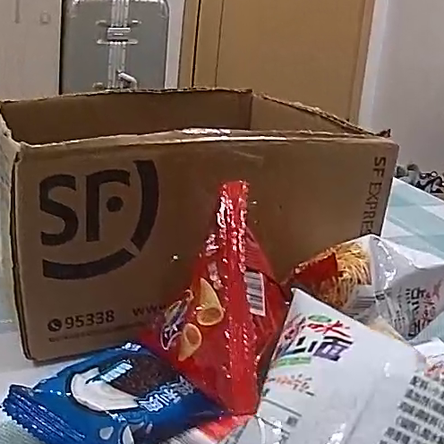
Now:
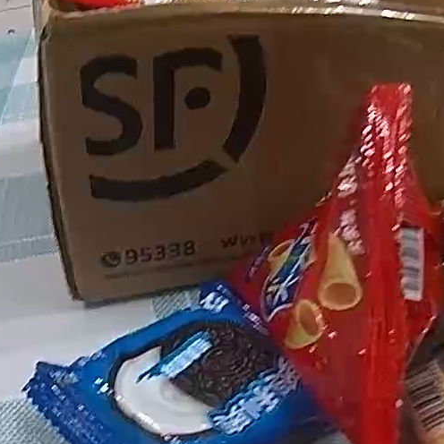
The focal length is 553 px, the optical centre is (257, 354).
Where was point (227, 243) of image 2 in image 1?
[136, 312]
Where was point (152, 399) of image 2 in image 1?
[96, 393]
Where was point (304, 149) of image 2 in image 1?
[187, 239]
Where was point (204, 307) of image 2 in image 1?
[124, 349]
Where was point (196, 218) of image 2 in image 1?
[114, 293]
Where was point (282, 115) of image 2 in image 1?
[170, 214]
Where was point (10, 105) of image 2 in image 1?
out of view
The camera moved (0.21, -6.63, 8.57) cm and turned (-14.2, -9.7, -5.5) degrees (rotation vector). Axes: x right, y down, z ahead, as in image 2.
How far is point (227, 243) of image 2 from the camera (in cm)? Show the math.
Match in image 1: (136, 312)
Lens distortion: small
Without the rotation = (136, 312) rotated by (14.2, 9.7, 5.5) degrees = (239, 163)
Parallax in y = 163 - 243 = -80 px
Pixels from centre = 163 - 354 = -191 px
Depth = (focal length · move down - pixels from centre · move ahead) / parallax = (553 · (-6.63) - (-191) · 8.57) / (-80) = (-3666.39 - (-1636.87)) / (-80) = -2029.52 / (-80) = 25.4 cm
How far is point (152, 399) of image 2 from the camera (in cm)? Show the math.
Match in image 1: (96, 393)
Lens distortion: too large to triangulate
Depth ≈ 18.1 cm
